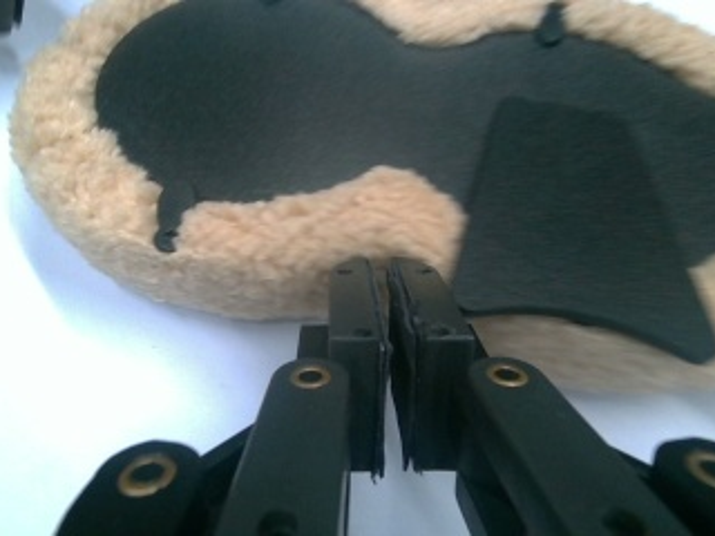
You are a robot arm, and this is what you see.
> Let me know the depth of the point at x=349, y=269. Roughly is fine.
9 cm
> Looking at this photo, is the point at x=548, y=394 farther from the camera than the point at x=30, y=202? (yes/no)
No
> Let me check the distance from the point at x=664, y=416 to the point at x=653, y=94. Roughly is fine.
10 cm
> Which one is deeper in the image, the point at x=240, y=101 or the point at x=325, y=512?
The point at x=240, y=101
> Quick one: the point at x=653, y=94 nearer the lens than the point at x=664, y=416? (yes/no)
No
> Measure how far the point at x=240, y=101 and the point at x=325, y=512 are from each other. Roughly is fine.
12 cm
